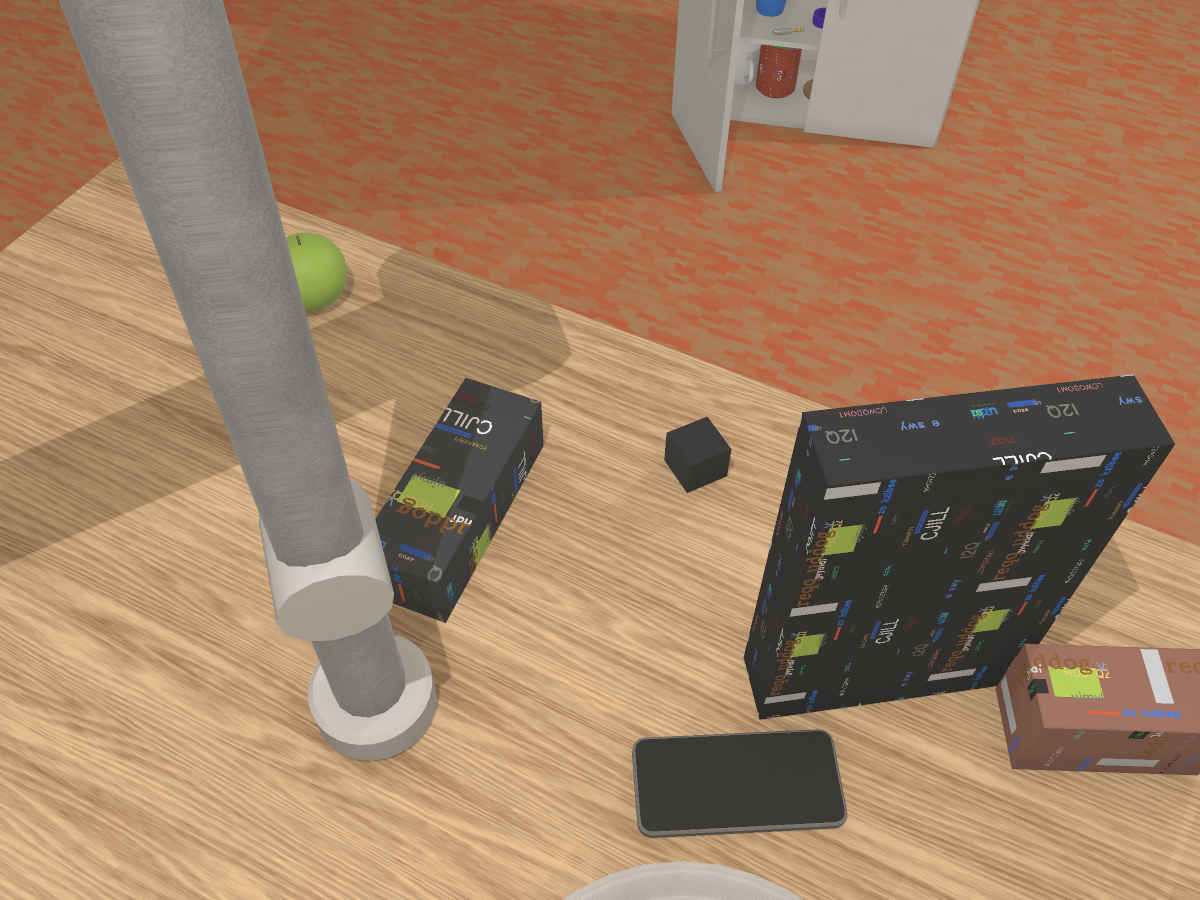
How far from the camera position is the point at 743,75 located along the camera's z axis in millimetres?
2486

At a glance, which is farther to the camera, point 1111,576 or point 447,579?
point 1111,576

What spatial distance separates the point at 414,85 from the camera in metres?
2.51

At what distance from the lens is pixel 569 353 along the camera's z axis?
3.283 feet

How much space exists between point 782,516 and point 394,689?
287 millimetres

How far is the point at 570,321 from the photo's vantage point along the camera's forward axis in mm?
1025

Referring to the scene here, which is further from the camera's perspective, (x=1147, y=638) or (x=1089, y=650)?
(x=1147, y=638)

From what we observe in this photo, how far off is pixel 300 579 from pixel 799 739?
0.37 meters

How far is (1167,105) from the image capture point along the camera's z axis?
2490 mm

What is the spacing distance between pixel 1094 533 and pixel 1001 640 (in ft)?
0.42

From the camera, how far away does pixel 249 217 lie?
0.42 meters

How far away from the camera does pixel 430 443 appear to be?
0.86 meters

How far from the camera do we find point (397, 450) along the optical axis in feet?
3.05

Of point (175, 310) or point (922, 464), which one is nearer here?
point (922, 464)

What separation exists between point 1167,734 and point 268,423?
591 mm

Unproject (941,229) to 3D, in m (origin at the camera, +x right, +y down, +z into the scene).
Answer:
(0.689, -0.445, 2.226)

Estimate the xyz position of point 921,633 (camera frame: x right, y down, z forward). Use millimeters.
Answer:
(208, 119, 713)
